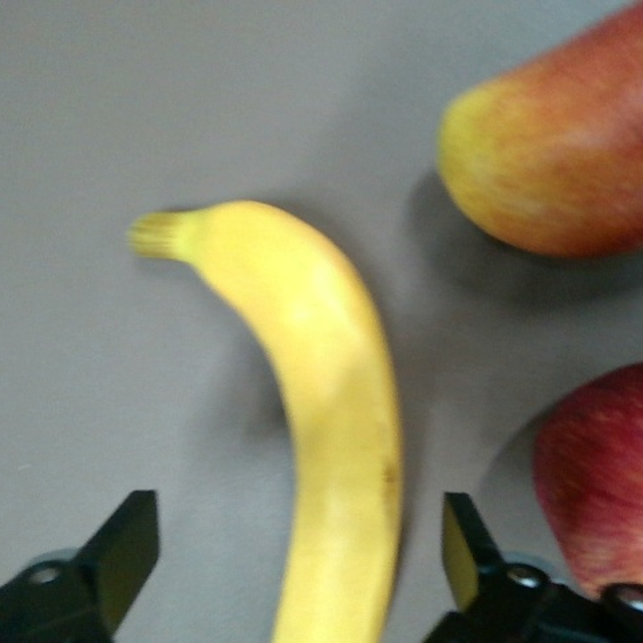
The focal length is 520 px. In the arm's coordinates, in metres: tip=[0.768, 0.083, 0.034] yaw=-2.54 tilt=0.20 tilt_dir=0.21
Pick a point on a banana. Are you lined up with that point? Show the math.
Banana: pixel (316, 417)
Where the gripper would land: (302, 518)
Offset right in the picture ≈ 0.005 m
Offset up in the picture ≈ 0.034 m
Picture right, in the arm's axes = (cos(yaw), sin(yaw)) = (cos(-2.54), sin(-2.54)) = (-0.824, -0.566)
Picture up, in the arm's axes = (-sin(yaw), cos(yaw)) = (0.566, -0.824)
Move = offset right × picture right + offset up × picture up = 0.005 × (-0.824, -0.566) + 0.034 × (0.566, -0.824) = (0.015, -0.031) m
Goal = tip + move = (0.768, 0.083) + (0.015, -0.031) = (0.783, 0.052) m
Distance to move = √(0.015² + (-0.031)²) = 0.034 m
Lined up (within 0.02 m)? 0.034 ≥ 0.02, so no
